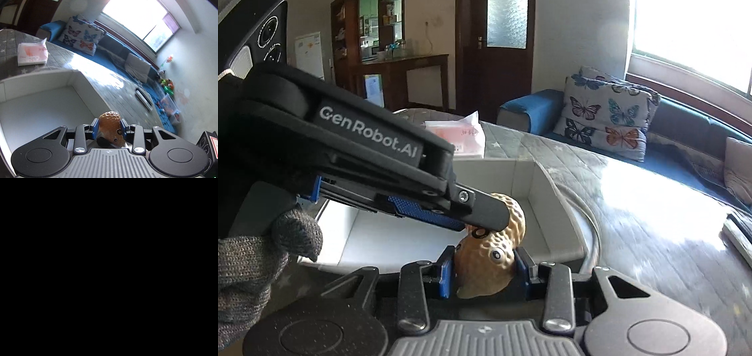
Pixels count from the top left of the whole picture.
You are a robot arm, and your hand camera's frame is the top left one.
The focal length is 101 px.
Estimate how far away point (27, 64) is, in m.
0.247
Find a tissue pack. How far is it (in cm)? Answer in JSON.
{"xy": [32, 54], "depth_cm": 24.6}
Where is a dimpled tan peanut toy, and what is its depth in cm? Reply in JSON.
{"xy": [111, 126], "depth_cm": 14.2}
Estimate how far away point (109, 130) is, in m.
0.141
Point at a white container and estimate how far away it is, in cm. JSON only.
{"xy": [41, 98], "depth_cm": 23.5}
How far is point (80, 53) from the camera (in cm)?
129.2
